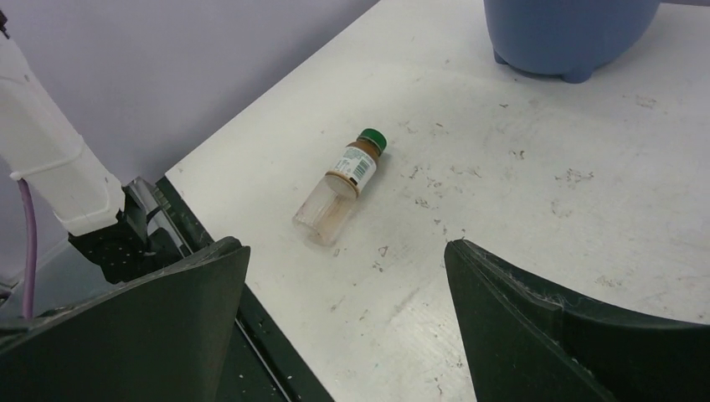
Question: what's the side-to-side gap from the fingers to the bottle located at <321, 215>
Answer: Left 3.6 cm.

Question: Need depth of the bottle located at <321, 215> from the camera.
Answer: 46.8 cm.

